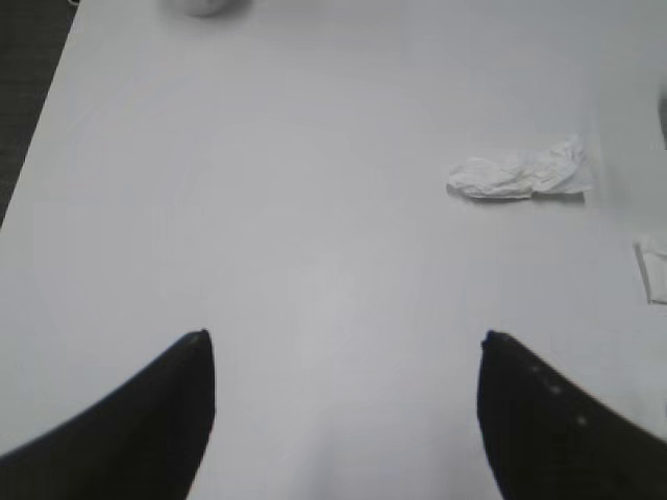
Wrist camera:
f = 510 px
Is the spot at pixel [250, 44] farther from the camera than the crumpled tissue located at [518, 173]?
yes

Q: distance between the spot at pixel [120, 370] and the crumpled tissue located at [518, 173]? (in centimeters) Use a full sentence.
Taking depth into account, the spot at pixel [120, 370] and the crumpled tissue located at [518, 173] are 31.5 cm apart.

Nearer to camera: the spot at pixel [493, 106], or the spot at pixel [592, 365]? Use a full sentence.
Checking the spot at pixel [493, 106] against the spot at pixel [592, 365], the one with less depth is the spot at pixel [592, 365].

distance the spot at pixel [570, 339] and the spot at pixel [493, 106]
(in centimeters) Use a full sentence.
distance from the spot at pixel [570, 339] to the spot at pixel [493, 106] is roughly 19.6 cm

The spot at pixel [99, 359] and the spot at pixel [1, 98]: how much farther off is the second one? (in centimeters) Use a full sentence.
The spot at pixel [1, 98] is more remote from the camera than the spot at pixel [99, 359] by 94.9 cm.

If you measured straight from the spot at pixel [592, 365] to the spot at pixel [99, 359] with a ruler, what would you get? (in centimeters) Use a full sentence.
Taking depth into account, the spot at pixel [592, 365] and the spot at pixel [99, 359] are 33.5 cm apart.

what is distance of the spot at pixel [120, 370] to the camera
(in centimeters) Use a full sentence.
The spot at pixel [120, 370] is at a depth of 35.1 cm.

